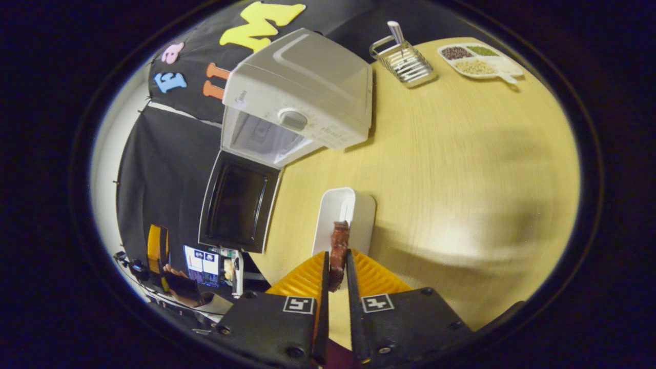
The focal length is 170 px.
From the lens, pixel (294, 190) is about 46.0 cm away.
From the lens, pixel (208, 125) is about 87.1 cm away.
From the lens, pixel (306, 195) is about 39.9 cm away.
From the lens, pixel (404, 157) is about 21.4 cm away.
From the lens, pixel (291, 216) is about 43.3 cm away.
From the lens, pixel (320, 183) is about 36.4 cm away.
